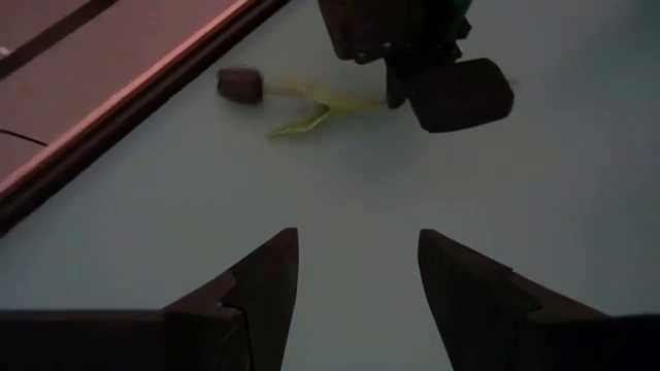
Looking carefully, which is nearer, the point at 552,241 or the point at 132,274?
the point at 132,274

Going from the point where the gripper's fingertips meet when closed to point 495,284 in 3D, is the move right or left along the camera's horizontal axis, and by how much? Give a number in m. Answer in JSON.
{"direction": "right", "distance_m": 0.024}

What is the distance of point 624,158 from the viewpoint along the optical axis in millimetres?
369

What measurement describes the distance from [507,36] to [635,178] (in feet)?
0.703

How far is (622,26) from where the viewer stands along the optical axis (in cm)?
41.5

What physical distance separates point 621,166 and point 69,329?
0.482 m

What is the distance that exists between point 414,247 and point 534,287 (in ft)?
0.844

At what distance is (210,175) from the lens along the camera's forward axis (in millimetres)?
319

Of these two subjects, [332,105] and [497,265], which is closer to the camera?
[497,265]

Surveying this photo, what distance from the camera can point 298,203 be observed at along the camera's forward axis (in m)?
0.320

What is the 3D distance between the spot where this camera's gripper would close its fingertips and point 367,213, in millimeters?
216

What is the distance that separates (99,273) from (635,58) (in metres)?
0.629

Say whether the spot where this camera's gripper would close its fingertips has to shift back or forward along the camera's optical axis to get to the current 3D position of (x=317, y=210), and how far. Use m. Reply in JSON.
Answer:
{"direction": "forward", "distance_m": 0.211}

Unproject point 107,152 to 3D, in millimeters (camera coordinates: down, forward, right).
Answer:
(-35, 315, -214)

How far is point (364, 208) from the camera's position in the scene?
32.5 centimetres

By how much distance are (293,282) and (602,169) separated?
0.412 metres

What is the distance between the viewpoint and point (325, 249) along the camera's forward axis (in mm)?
311

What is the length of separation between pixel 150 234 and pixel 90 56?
36.37 inches

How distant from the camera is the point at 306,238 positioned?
31.2 centimetres

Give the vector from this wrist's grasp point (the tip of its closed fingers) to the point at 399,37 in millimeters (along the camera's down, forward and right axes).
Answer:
(-129, 133, 39)

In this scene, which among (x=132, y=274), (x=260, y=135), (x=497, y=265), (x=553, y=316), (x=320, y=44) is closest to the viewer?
(x=553, y=316)

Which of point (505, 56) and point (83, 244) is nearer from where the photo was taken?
point (83, 244)

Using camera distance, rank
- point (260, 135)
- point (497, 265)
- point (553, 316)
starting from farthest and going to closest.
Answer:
point (260, 135) → point (497, 265) → point (553, 316)

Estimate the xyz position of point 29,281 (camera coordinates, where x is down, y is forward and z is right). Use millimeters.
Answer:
(78, 277, -254)

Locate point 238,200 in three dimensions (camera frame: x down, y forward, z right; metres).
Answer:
(0.011, 0.315, -0.088)

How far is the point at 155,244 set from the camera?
0.296m

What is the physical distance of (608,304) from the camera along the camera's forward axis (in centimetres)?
32.4
